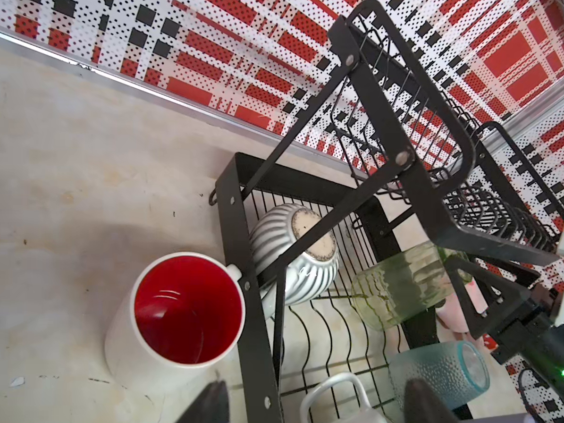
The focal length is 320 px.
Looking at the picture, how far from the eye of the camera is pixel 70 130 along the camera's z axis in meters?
0.357

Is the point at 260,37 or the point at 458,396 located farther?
the point at 260,37

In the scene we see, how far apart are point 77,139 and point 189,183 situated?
0.118m

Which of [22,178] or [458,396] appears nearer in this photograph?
[22,178]

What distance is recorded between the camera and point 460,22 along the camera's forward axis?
509mm

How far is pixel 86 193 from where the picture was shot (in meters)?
0.330

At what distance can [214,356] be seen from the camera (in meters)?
0.240

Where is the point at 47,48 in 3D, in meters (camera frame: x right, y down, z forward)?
(-0.277, -0.182, 0.417)

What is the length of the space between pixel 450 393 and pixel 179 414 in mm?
284

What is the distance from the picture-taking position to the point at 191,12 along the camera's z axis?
0.438 m

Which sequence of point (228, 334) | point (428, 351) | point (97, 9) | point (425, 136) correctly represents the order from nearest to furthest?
point (228, 334) → point (428, 351) → point (97, 9) → point (425, 136)

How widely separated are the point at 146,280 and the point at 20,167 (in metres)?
0.172

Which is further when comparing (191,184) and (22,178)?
(191,184)

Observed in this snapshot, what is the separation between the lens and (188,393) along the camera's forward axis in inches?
11.13

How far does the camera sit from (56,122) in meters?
0.353

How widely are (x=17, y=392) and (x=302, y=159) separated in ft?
1.583

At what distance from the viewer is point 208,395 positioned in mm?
86

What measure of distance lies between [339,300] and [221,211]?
19.1 centimetres

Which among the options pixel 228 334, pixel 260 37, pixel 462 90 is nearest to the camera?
pixel 228 334

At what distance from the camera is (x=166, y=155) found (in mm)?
413

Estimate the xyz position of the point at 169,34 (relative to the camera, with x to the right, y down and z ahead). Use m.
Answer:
(-0.149, -0.225, 0.456)

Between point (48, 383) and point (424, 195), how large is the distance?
0.925ft

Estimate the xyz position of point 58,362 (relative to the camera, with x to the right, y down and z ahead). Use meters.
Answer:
(-0.162, 0.104, 0.249)
